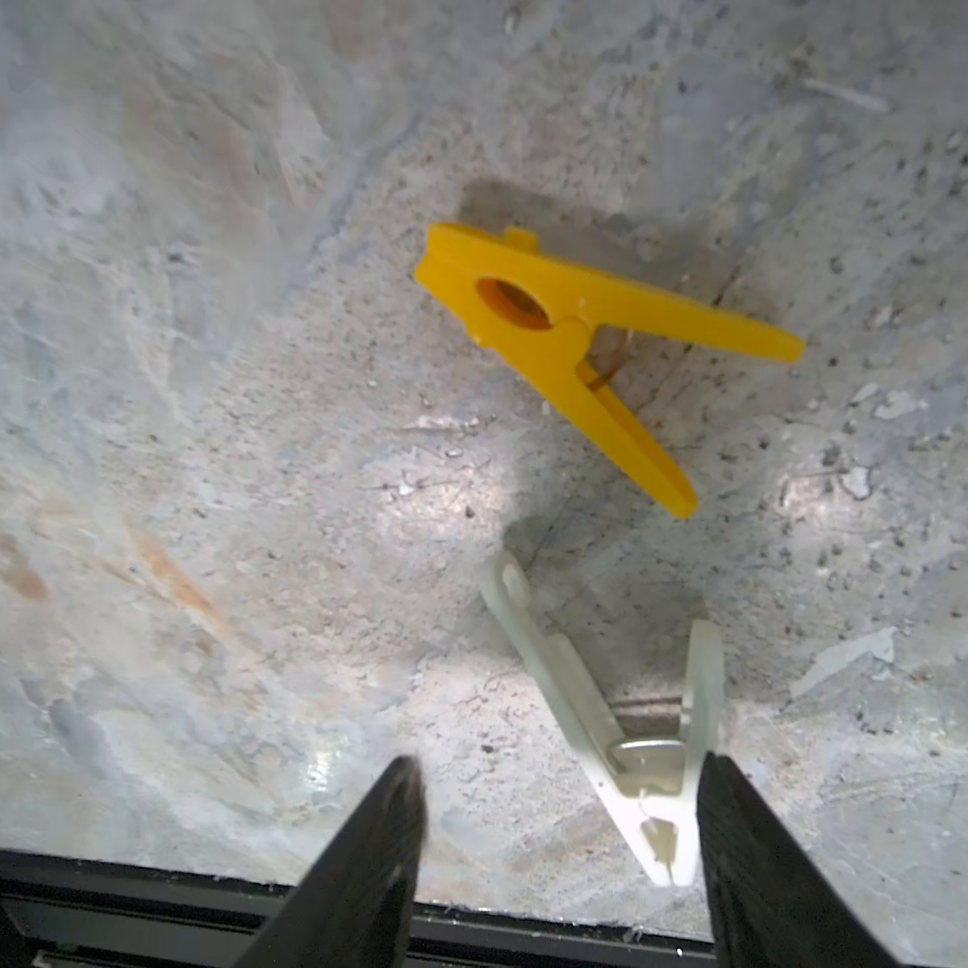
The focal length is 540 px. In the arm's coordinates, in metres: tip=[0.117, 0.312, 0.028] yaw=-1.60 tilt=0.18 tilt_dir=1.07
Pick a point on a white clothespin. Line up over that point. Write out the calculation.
White clothespin: pixel (641, 771)
Spot straight below the gripper: (566, 708)
Gap right in the image ≈ 0.016 m
Gap up in the image ≈ -0.008 m
Image right, in the arm's axes = (cos(yaw), sin(yaw)) = (cos(-1.60), sin(-1.60)) = (-0.029, -1.000)
Image up, in the arm's axes = (-sin(yaw), cos(yaw)) = (1.000, -0.029)
Move = gap right × image right + gap up × image up = 0.016 × (-0.029, -1.000) + (-0.008) × (1.000, -0.029) = (-0.008, -0.016) m
Goal = tip + move = (0.117, 0.312) + (-0.008, -0.016) = (0.109, 0.296) m
Distance to move = √((-0.008)² + (-0.016)²) = 0.018 m
Lined up before the move (within 0.02 m)? 0.018 < 0.02, so yes
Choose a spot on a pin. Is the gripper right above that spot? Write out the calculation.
Pin: pixel (533, 304)
Spot straight below the gripper: (566, 708)
Gap right in the image ≈ -0.005 m
Gap up in the image ≈ 0.075 m
Image right, in the arm's axes = (cos(yaw), sin(yaw)) = (cos(-1.60), sin(-1.60)) = (-0.029, -1.000)
Image up, in the arm's axes = (-sin(yaw), cos(yaw)) = (1.000, -0.029)
Move = gap right × image right + gap up × image up = -0.005 × (-0.029, -1.000) + 0.075 × (1.000, -0.029) = (0.075, 0.003) m
Goal = tip + move = (0.117, 0.312) + (0.075, 0.003) = (0.192, 0.315) m
Distance to move = √(0.075² + 0.003²) = 0.075 m
Lined up (within 0.02 m)? 0.075 ≥ 0.02, so no
